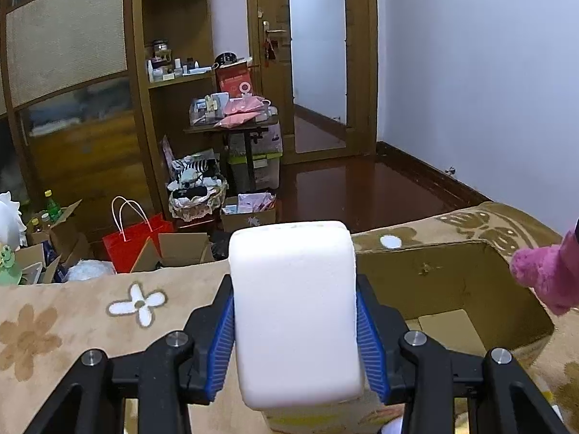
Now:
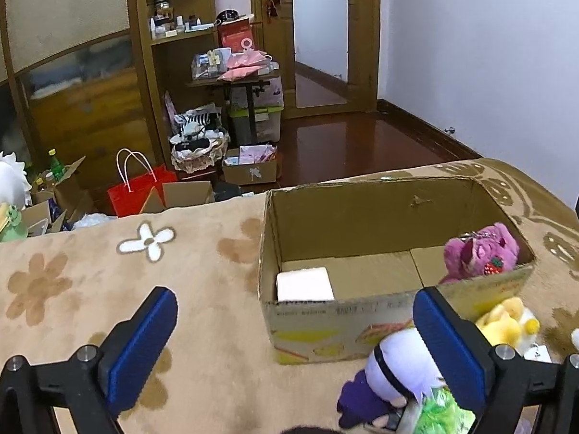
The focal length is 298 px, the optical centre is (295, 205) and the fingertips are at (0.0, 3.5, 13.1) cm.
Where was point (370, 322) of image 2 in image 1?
[373, 408]
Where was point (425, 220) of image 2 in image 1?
[432, 287]
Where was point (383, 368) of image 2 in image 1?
out of view
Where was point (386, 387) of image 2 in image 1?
out of view
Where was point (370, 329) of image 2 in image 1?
[373, 413]
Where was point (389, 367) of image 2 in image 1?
out of view
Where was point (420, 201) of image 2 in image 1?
[429, 268]
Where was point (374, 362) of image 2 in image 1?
out of view
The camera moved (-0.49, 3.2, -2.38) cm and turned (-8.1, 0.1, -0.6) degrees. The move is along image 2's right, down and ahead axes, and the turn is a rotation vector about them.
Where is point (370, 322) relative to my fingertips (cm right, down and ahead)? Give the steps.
Same point in image 1: (373, 408)
Lens distortion: too large to triangulate
Depth ≈ 21.3 cm
Right of the camera ≈ 5.8 cm
Down from the camera ≈ 9.1 cm
Offset = (right, down, depth) - fingertips = (5.8, 9.1, 21.3) - (0.0, 3.5, 13.1) = (5.8, 5.6, 8.2) cm
Between the fingers? no
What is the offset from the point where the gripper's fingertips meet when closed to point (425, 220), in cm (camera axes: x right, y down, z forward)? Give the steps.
Same point in image 1: (432, 287)
Lens distortion: too large to triangulate
Depth ≈ 33.5 cm
Right of the camera ≈ 15.8 cm
Down from the camera ≈ 1.8 cm
Offset = (right, down, depth) - fingertips = (15.8, 1.8, 33.5) - (0.0, 3.5, 13.1) = (15.8, -1.7, 20.4) cm
Between the fingers? no
